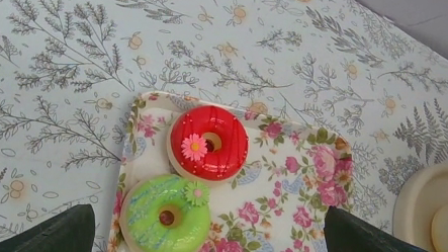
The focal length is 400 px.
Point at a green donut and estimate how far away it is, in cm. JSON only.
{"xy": [166, 211], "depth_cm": 29.6}
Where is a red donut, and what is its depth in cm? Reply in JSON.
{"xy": [208, 139], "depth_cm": 32.4}
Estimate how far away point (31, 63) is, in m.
0.32
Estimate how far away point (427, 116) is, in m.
0.45
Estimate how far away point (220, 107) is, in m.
0.33
